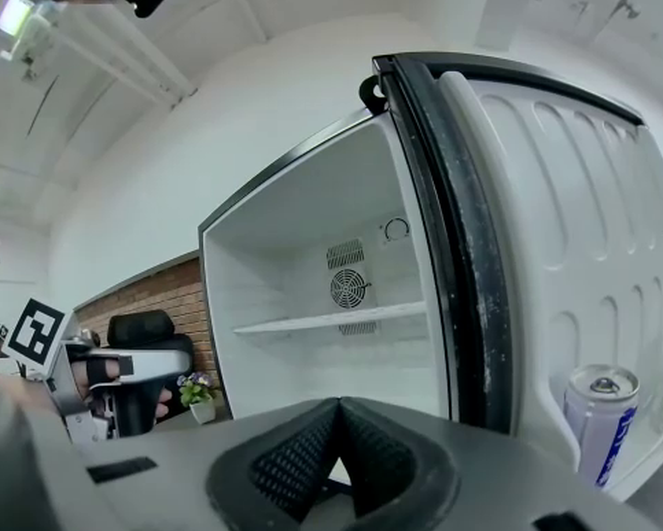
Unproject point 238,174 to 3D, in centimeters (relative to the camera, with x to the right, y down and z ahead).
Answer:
(-45.3, -44.6, 94.7)

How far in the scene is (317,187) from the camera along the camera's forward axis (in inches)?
11.20

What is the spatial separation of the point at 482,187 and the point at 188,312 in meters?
1.348

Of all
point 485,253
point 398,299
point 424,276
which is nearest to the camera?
point 485,253

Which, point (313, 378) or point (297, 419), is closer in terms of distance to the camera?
point (297, 419)

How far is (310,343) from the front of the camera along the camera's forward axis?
475 mm

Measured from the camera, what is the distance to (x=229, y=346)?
35.3 centimetres

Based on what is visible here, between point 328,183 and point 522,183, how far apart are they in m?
0.227

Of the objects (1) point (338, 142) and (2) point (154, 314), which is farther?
(2) point (154, 314)

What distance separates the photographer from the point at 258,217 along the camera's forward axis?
1.114 feet

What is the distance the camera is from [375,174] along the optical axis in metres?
0.263

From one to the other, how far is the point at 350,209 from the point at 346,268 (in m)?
0.124

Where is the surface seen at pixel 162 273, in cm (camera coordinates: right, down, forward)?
(-108.7, 2.5, 114.4)

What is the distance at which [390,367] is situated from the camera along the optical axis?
361 millimetres

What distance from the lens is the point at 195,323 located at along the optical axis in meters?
1.027

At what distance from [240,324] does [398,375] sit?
0.326 metres

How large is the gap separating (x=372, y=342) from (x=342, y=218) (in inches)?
9.85

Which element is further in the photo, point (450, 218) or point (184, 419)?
point (184, 419)

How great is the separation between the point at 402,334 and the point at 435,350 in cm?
22.0

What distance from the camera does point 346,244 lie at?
1.416 feet

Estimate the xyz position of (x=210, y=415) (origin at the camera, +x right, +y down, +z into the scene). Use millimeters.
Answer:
(-351, 410, 453)

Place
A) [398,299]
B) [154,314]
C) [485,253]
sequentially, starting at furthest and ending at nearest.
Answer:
[154,314] > [398,299] > [485,253]

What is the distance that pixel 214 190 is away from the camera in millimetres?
964
